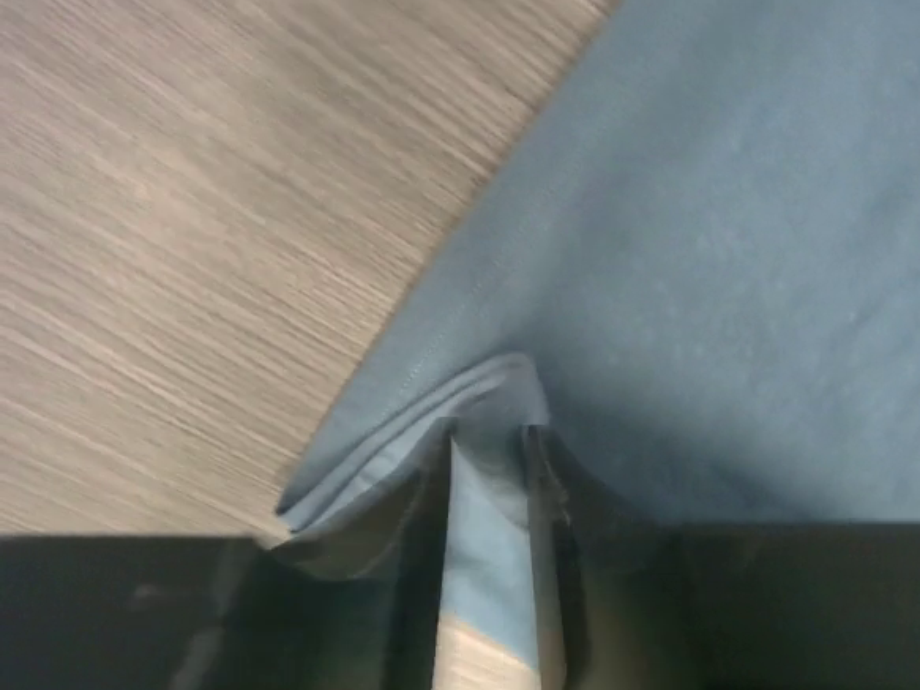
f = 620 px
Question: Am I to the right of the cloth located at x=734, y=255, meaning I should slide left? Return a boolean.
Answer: false

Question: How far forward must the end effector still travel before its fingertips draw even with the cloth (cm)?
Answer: Looks like 6 centimetres.

